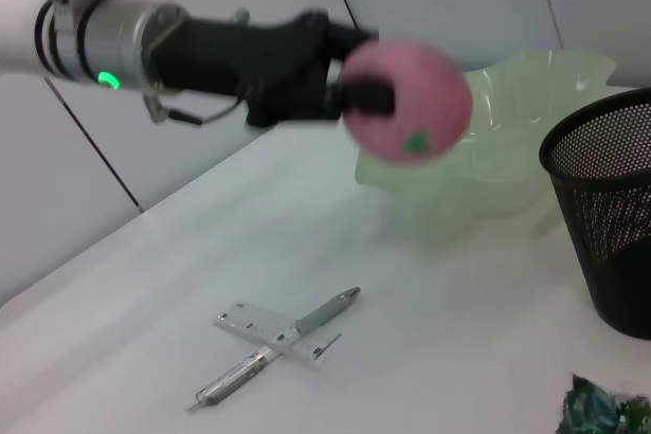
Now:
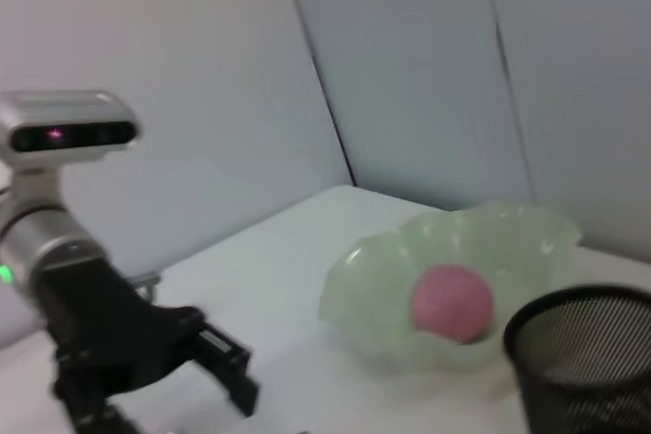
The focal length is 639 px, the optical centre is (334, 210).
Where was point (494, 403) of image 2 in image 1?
[538, 238]
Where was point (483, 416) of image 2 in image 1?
[527, 251]
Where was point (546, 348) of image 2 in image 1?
[586, 163]
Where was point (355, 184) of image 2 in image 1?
hidden
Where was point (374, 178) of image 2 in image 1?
hidden
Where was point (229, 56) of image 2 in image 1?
out of view
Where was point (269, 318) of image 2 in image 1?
[308, 200]
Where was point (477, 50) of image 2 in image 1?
out of view
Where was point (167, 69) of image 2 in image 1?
out of view
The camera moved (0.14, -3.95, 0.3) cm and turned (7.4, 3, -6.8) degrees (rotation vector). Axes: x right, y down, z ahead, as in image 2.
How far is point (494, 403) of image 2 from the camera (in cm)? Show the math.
Same point in image 1: (538, 238)
Lens distortion: small
Corrected for the turn = (538, 238) rotated by (-7.4, -3, 6.8) degrees = (495, 343)
Disparity in y = 343 - 403 = -60 px
Pixels from centre = 343 - 210 = 133 px
Depth = (focal length × move down - pixels from centre × move ahead) / disparity = (639 × (-3.95) - 133 × 0.3) / (-60) = (-2524.05 - 39.9) / (-60) = -2563.95 / (-60) = 42.7 cm
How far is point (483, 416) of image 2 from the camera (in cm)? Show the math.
Same point in image 1: (527, 251)
Lens distortion: small
Corrected for the turn = (527, 251) rotated by (-7.4, -3, 6.8) degrees = (483, 355)
Disparity in y = 355 - 416 = -61 px
Pixels from centre = 355 - 210 = 145 px
Depth = (focal length × move down - pixels from centre × move ahead) / disparity = (639 × (-3.95) - 145 × 0.3) / (-61) = (-2524.05 - 43.5) / (-61) = -2567.55 / (-61) = 42.1 cm
